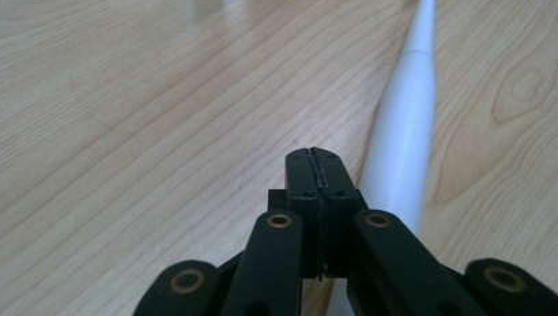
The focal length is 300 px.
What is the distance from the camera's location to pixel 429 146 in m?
0.128

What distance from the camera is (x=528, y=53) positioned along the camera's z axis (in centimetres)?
16.1

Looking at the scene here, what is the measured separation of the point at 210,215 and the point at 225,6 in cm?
12.2

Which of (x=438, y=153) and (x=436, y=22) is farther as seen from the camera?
(x=436, y=22)

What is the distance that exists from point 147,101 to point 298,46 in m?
0.084

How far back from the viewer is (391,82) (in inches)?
5.67

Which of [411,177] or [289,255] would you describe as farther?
[411,177]

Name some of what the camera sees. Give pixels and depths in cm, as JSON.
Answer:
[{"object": "toothbrush", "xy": [402, 130], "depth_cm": 12.5}]

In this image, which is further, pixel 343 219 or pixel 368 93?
pixel 368 93

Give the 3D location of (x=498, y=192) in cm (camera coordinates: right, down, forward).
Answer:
(9.9, 1.6, 13.2)

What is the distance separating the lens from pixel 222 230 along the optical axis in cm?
12.4

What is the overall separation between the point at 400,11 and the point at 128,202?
17.8 centimetres

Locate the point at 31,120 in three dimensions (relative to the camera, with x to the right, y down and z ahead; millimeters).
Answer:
(-120, -18, 142)

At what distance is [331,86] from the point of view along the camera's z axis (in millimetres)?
151

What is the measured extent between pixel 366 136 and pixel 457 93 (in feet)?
0.184

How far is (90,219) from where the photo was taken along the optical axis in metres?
0.125

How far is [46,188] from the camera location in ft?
0.425

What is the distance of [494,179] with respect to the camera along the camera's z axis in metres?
0.134
